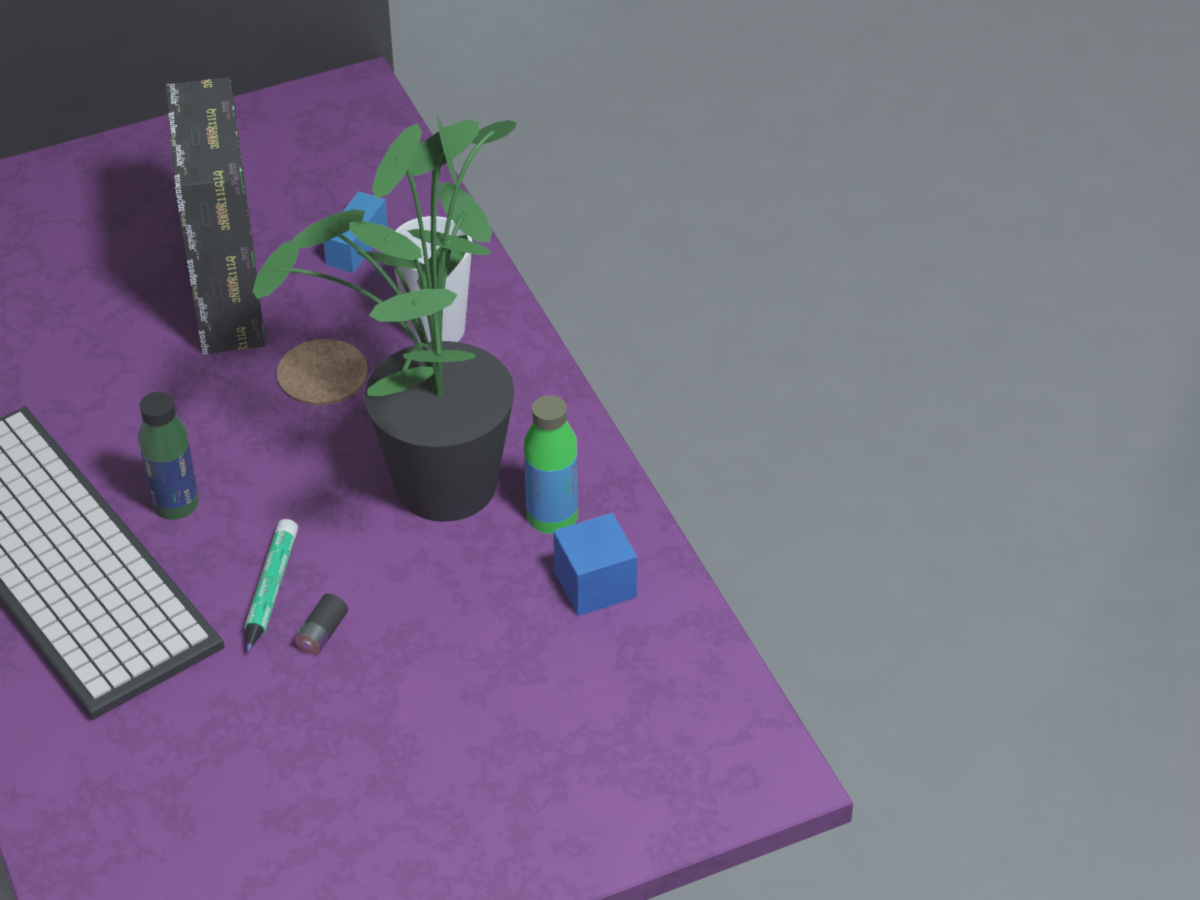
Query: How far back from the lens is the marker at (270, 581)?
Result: 2.20 m
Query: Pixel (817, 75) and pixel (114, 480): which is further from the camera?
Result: Pixel (817, 75)
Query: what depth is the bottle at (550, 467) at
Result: 2.20 m
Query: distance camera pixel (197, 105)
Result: 2.35 m
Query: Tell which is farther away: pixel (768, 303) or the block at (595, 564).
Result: Pixel (768, 303)
